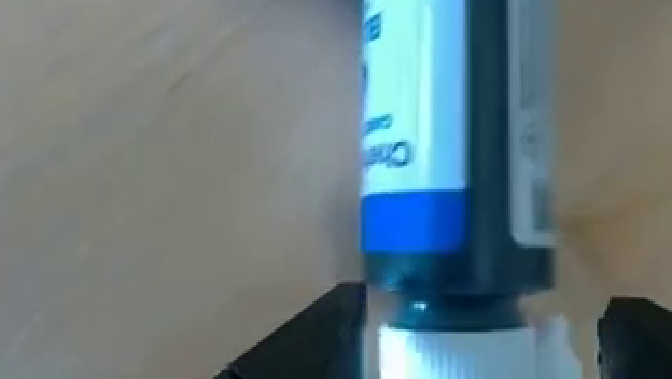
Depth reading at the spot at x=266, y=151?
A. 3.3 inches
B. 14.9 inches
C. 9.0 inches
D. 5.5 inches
D
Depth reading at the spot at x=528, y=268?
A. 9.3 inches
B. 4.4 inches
B
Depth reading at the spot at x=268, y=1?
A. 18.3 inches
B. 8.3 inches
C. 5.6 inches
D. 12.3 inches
C
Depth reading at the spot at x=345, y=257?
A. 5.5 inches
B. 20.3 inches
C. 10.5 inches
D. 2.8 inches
A
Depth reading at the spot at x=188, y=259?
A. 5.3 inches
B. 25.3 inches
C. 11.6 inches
A
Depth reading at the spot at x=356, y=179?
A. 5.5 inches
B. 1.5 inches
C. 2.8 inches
A
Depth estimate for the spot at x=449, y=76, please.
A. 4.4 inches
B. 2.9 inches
A
